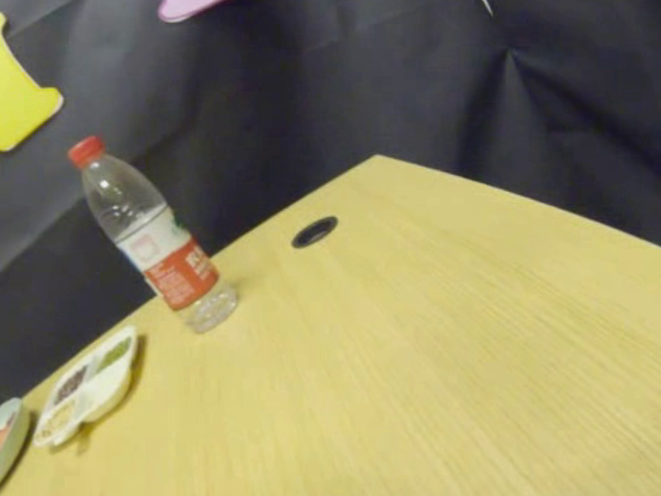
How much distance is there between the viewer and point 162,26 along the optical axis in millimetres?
638

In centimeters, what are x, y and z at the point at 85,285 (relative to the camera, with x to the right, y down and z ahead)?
(-43.0, 5.9, 71.0)

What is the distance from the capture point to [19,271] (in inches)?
26.11

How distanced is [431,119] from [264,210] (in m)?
0.353

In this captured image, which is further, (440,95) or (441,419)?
(440,95)

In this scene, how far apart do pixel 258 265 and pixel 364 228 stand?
0.429ft

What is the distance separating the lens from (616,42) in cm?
48.7

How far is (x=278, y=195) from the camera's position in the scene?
0.776 m

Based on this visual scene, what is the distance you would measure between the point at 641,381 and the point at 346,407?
15.4cm

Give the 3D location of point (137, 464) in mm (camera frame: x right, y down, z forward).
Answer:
(-150, 178, 281)

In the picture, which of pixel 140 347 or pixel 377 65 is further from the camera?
pixel 377 65

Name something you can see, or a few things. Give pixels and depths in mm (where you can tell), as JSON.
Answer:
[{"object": "wooden table", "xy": [517, 420], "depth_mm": 170}, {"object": "water bottle", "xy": [152, 238]}, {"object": "white tray", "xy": [89, 382], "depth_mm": 435}]

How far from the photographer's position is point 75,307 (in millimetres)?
712

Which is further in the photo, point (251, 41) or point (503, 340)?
point (251, 41)

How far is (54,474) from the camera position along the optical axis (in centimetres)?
32.9

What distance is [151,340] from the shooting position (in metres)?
0.469

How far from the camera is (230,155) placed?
736mm

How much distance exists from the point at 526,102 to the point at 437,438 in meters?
0.780
